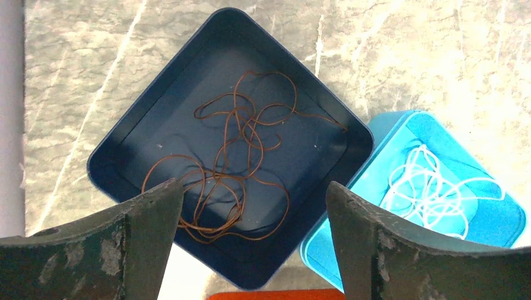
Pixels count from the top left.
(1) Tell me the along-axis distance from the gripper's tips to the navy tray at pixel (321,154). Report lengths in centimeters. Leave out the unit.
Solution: 10.3
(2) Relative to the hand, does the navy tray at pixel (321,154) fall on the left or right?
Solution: right
